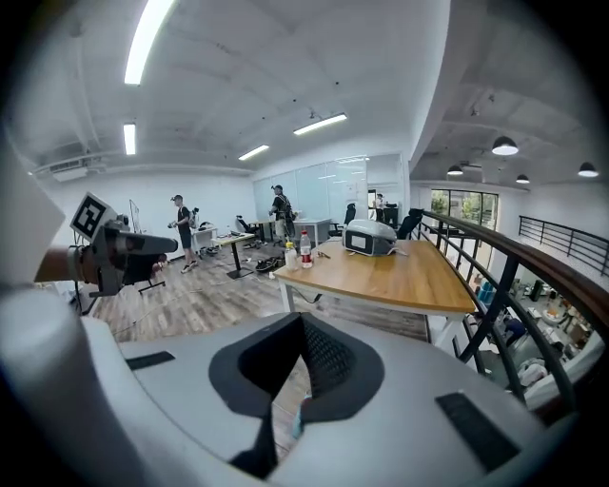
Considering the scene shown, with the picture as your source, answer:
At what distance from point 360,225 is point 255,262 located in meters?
2.786

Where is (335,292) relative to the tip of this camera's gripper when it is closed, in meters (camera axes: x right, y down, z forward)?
(0.163, 0.189, 0.556)

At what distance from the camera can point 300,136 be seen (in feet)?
13.216

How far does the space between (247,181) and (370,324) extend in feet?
20.939

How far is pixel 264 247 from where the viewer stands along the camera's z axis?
445.9 cm

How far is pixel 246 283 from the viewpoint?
2.270m

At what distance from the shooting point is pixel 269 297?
6.178 feet

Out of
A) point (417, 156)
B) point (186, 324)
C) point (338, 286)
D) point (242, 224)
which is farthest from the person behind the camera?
point (242, 224)

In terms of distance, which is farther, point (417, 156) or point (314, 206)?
point (314, 206)

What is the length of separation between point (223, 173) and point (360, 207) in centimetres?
500.1

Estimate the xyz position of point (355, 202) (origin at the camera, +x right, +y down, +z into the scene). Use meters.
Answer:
(1.424, -1.093, 3.715)

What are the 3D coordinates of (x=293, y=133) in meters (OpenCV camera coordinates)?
(-0.309, -3.567, 4.070)

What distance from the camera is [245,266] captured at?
2.972 meters

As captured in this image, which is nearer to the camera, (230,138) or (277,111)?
(277,111)

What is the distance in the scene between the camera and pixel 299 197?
15.223 ft

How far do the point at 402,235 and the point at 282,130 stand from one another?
174.61 inches

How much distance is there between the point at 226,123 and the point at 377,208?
220.95 inches

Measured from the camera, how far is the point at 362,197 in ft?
11.820

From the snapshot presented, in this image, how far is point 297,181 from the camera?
4557mm

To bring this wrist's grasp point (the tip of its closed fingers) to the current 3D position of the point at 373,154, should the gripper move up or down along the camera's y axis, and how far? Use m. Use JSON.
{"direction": "up", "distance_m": 2.302}

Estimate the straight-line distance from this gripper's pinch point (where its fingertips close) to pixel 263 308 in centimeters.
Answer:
179.0

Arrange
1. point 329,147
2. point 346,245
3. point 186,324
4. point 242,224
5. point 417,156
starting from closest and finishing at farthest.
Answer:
point 346,245, point 186,324, point 417,156, point 329,147, point 242,224

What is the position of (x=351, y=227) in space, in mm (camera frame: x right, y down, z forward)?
(364, -108, 1044)

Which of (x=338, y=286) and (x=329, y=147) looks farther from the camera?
(x=329, y=147)

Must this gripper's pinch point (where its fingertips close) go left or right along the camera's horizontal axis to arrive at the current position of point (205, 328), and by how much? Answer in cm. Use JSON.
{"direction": "left", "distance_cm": 108.1}

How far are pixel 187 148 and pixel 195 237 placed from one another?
110.30 inches

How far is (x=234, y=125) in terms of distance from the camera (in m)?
3.303
